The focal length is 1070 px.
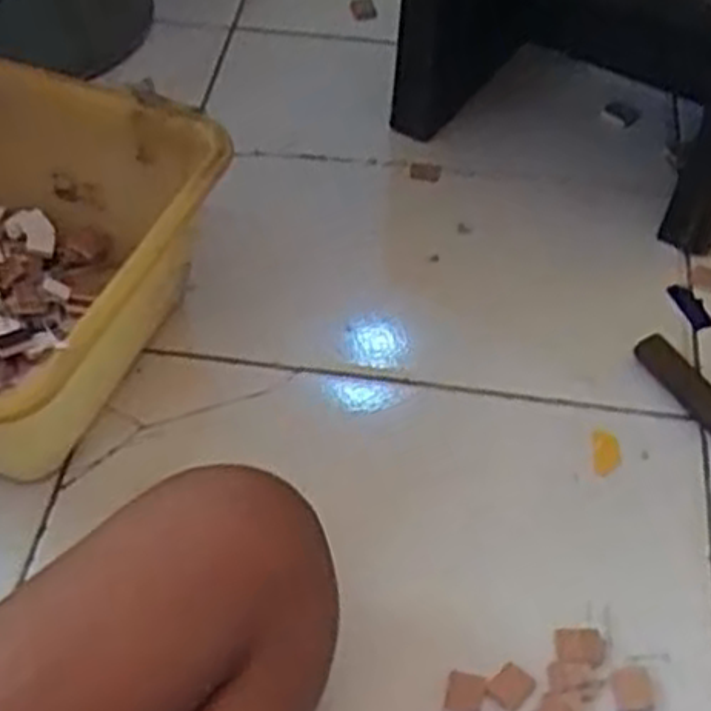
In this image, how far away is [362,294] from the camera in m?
0.748

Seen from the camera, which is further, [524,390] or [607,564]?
[524,390]

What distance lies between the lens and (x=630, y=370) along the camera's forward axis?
707 millimetres

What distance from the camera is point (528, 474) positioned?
25.80 inches

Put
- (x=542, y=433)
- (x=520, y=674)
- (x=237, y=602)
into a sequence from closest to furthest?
(x=237, y=602), (x=520, y=674), (x=542, y=433)

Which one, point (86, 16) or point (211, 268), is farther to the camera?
point (86, 16)

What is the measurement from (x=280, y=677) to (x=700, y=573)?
0.888 feet

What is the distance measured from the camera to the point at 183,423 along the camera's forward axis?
0.672 metres

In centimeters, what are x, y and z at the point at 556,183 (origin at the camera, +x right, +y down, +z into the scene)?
(15.6, -13.2, 83.6)

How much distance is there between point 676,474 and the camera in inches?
26.32

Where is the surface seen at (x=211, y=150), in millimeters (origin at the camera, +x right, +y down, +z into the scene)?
(-90, -128, 669)

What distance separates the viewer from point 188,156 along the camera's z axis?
72.0 centimetres

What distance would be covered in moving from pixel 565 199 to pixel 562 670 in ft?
1.268

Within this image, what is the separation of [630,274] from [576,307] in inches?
2.17

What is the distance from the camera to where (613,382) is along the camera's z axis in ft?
2.303

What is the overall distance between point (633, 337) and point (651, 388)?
38mm

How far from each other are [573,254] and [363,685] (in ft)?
1.220

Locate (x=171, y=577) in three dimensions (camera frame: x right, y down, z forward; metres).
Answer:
(-0.084, 0.102, 0.484)

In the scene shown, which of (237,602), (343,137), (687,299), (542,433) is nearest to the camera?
(237,602)

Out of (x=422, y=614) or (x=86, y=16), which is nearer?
(x=422, y=614)

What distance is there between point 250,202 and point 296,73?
0.508 feet

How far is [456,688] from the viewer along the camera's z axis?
570 millimetres

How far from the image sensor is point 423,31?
0.825 metres
